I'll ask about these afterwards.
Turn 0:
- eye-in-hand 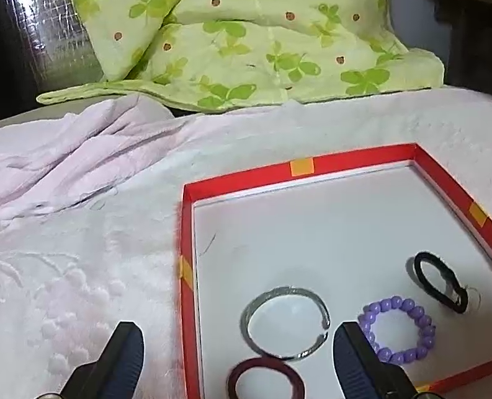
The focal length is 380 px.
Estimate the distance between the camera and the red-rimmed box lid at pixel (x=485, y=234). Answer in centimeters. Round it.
29 centimeters
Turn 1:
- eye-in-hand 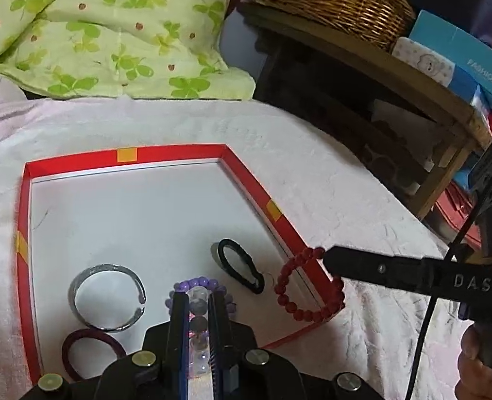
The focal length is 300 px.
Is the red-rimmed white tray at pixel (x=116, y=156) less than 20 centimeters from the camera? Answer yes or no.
no
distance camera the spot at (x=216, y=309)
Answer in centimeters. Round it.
10 centimeters
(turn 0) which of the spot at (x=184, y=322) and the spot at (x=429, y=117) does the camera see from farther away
the spot at (x=429, y=117)
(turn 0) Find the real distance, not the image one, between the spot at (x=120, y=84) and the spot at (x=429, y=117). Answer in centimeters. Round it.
54 centimeters
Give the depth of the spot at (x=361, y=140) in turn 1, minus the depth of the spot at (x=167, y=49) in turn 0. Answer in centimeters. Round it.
13 centimeters
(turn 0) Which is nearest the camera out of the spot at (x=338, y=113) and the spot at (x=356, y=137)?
the spot at (x=356, y=137)
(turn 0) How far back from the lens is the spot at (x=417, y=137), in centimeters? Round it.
49 centimeters
